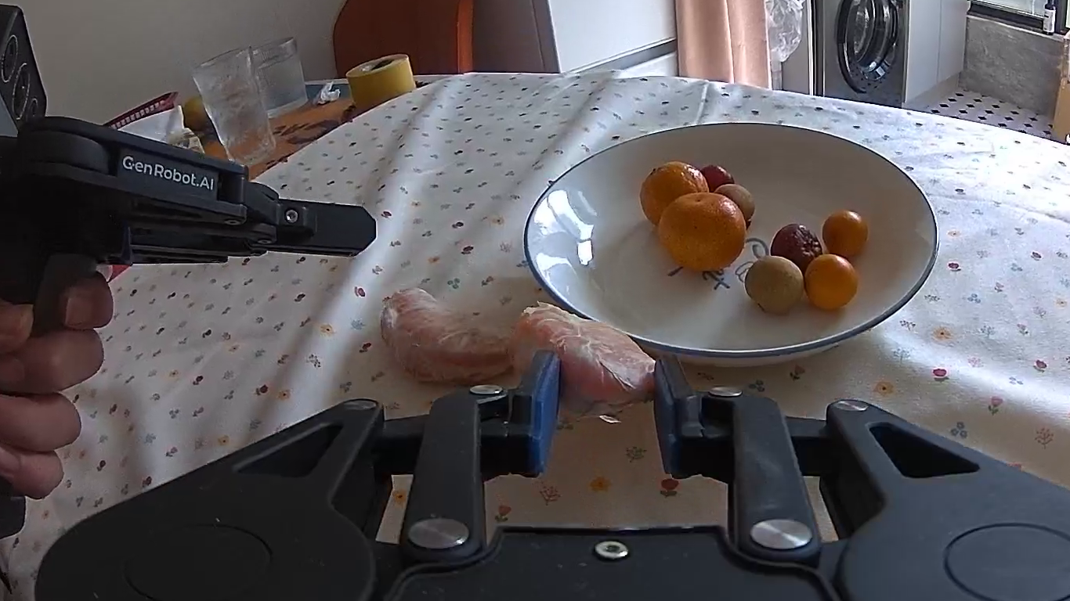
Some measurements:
Would you mind estimating how wide the pale longan at pixel (775, 286) is? Around 2.8 cm across.
Which one's further back, the white plate at pixel (587, 257) or the pale longan at pixel (775, 286)? I'd go with the white plate.
How far back from the lens is the flowered counter at pixel (280, 334)? 30.4 cm.
Find the depth of the red date at pixel (797, 243). Depth: 27.7 cm.
Tell me the distance between the camera and the peeled pomelo segment at pixel (594, 350). Roughly 13.4 cm.
